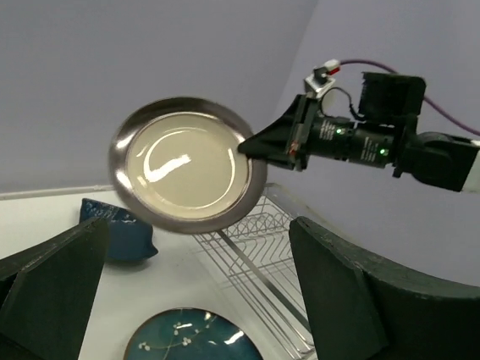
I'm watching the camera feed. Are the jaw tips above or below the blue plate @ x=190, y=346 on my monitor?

above

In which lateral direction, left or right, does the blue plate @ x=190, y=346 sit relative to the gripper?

left

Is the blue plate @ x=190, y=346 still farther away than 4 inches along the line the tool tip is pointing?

no

